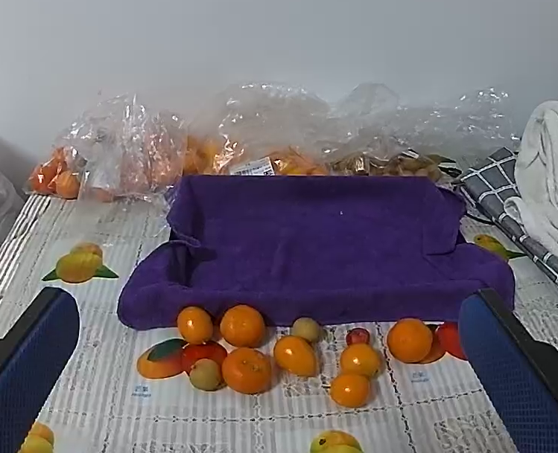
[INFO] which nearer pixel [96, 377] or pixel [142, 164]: Pixel [96, 377].
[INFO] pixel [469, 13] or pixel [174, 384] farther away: Pixel [469, 13].
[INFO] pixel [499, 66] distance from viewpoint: 652 millimeters.
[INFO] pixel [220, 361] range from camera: 401 millimeters.
